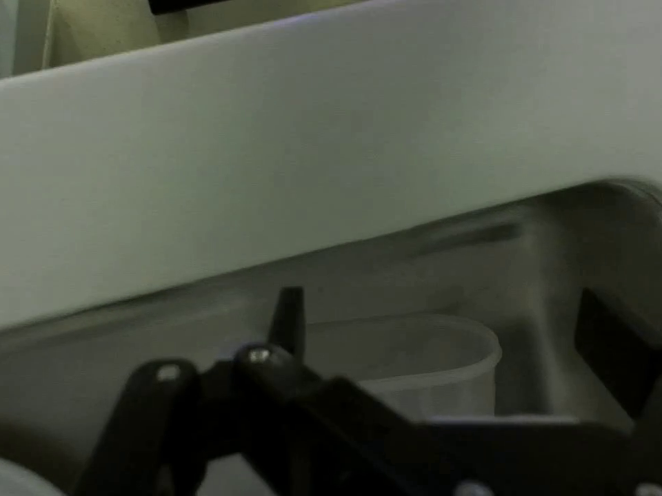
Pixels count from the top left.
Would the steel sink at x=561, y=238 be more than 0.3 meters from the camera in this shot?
yes
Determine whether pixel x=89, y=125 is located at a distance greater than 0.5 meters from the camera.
no
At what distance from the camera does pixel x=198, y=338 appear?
0.37 meters
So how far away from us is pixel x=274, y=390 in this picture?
0.10 meters
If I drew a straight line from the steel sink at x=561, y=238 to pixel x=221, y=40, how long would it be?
0.27 meters
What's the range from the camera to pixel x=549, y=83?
0.22 meters
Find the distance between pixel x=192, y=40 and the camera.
0.21 meters
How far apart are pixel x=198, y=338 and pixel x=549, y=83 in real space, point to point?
0.28 meters
